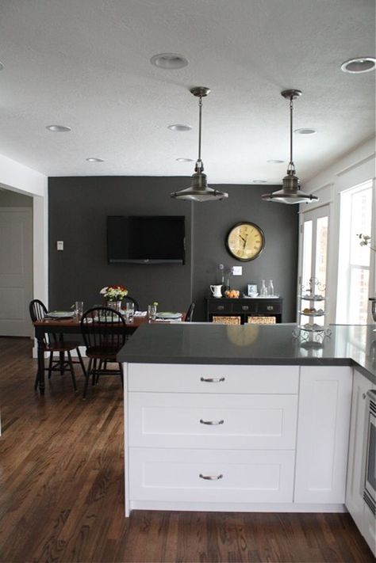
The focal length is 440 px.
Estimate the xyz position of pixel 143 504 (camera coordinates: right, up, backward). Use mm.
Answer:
(-242, -1228, -2389)

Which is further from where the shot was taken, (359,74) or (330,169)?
(330,169)

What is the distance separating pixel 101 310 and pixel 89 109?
1.97m

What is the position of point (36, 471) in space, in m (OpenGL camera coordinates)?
(-0.99, -1.24, -2.84)

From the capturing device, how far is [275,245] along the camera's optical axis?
6410mm

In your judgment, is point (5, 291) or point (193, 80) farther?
point (5, 291)

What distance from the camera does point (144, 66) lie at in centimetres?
234

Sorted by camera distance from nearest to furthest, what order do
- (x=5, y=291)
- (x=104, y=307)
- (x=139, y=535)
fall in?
1. (x=139, y=535)
2. (x=104, y=307)
3. (x=5, y=291)

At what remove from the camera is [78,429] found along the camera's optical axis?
3537mm

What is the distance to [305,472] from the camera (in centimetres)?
228

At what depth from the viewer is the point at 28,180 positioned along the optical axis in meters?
5.39

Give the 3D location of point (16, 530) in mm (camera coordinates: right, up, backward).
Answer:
(-883, -1280, -2236)

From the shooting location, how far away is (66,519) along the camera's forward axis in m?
2.33

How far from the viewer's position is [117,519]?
234 cm

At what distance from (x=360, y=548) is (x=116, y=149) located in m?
3.77

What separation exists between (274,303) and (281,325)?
2.80 meters

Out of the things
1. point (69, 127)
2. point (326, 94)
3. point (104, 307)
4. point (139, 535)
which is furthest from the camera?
point (104, 307)

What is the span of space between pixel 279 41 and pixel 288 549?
2.44 metres

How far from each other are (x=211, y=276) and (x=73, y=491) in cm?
411

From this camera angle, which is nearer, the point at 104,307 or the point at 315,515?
the point at 315,515

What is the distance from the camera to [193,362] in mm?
2217

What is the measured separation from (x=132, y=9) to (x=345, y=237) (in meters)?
3.31

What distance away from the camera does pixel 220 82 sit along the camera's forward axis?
8.41 ft
